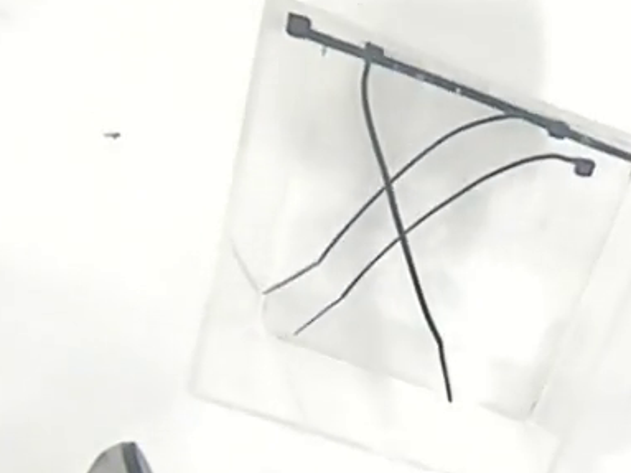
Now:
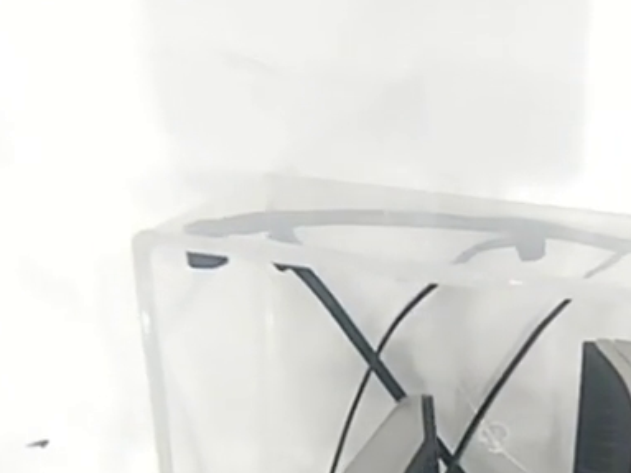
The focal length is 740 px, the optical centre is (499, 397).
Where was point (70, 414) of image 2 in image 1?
[146, 118]
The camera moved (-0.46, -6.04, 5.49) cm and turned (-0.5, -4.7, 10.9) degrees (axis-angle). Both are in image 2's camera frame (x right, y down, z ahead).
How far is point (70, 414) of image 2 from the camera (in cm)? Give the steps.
Match in image 1: (146, 118)
Lens distortion: small
With the camera's turn undone = (146, 118) rotated by (0.5, 4.7, -10.9) degrees = (172, 185)
Disparity in y = 185 - 414 = -229 px
Pixels from centre = 185 - 397 = -212 px
Depth = (focal length * move down - pixels from centre * move ahead) / disparity = (740 * (-6.04) - (-212) * 5.49) / (-229) = (-4469.6 - (-1163.88)) / (-229) = -3305.72 / (-229) = 14.4 cm
